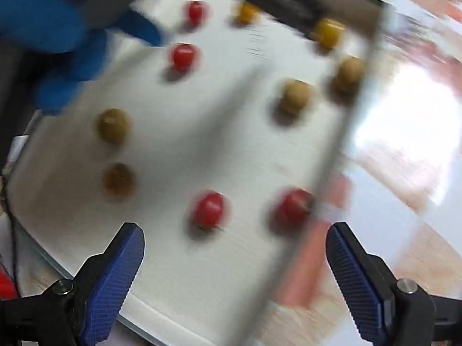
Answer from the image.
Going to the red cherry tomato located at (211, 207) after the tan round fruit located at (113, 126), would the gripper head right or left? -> right
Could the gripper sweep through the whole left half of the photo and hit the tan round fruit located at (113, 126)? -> yes
